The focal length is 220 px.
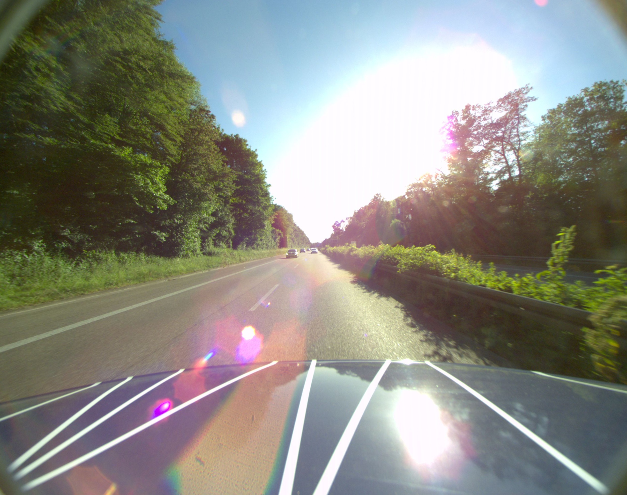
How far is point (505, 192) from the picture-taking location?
26.2m

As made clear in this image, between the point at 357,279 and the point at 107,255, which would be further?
the point at 107,255

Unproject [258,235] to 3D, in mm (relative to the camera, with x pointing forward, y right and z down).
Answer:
(45165, -11456, -2900)

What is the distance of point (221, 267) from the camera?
19.4 meters

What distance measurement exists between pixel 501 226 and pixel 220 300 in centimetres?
2795

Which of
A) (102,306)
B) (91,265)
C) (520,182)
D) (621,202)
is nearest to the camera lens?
(102,306)

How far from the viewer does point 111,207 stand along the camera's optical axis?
42.7 ft

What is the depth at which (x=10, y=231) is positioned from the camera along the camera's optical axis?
29.3 feet

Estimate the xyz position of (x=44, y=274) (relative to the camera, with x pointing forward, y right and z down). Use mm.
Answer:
(7834, -9600, 873)

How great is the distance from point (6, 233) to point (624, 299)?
2279 cm

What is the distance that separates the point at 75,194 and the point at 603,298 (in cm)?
2354

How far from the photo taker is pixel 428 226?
136ft

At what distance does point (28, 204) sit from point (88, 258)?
311 cm

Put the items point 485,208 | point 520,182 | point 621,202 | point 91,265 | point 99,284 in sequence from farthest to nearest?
point 520,182, point 485,208, point 621,202, point 91,265, point 99,284

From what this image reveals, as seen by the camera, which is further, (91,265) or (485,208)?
(485,208)

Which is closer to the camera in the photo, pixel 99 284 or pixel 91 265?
pixel 99 284

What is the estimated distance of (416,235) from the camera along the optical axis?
134ft

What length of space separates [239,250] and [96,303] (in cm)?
2787

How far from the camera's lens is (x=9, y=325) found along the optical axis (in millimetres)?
5345

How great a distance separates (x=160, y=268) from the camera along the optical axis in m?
14.6

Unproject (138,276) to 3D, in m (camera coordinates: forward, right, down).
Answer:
(11.04, -8.86, 1.34)

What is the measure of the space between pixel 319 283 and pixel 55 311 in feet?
28.5

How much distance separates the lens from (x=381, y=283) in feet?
30.0
